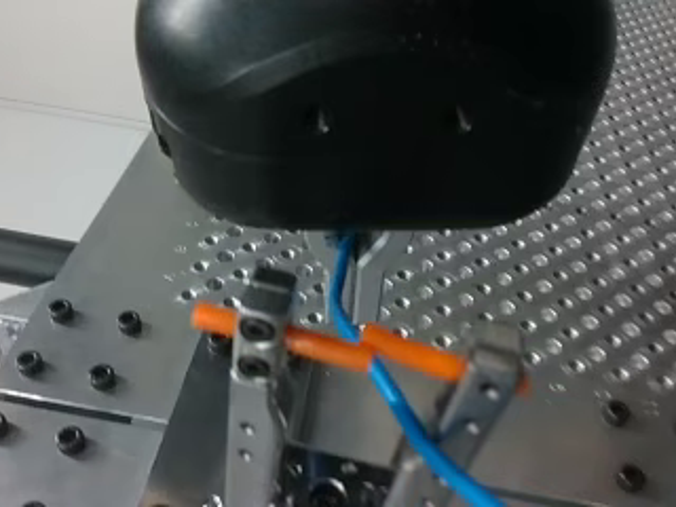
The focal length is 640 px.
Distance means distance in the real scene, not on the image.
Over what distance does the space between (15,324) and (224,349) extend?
0.109 m

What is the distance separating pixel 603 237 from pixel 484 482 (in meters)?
0.181

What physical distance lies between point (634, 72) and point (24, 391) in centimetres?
50.6

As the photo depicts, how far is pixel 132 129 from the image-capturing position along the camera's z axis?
158.0cm

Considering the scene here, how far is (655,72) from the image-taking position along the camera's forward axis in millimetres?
544

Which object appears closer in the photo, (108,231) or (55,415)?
(55,415)

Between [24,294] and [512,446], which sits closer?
[512,446]

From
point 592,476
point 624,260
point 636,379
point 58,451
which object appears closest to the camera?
point 58,451

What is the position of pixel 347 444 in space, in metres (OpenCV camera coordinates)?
(0.004, 0.076, 0.253)

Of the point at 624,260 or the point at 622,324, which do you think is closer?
the point at 622,324

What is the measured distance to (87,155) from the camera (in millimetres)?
1484

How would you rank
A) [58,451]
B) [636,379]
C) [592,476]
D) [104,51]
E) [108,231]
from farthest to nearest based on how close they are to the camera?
1. [104,51]
2. [108,231]
3. [636,379]
4. [592,476]
5. [58,451]

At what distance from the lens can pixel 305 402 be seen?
264 millimetres

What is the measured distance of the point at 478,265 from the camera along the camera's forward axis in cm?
34.4

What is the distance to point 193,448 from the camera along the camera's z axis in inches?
9.35

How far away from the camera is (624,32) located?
60.1 centimetres

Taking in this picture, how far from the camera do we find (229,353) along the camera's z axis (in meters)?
0.272

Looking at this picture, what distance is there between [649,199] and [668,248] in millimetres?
45

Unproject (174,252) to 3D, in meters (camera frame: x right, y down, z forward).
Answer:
(-0.082, -0.001, 0.319)

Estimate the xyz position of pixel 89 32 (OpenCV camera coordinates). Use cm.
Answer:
(-54.7, -48.6, 140.3)

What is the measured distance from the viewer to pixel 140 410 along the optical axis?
9.89 inches

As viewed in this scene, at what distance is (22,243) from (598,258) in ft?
1.039

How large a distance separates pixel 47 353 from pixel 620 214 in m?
0.321
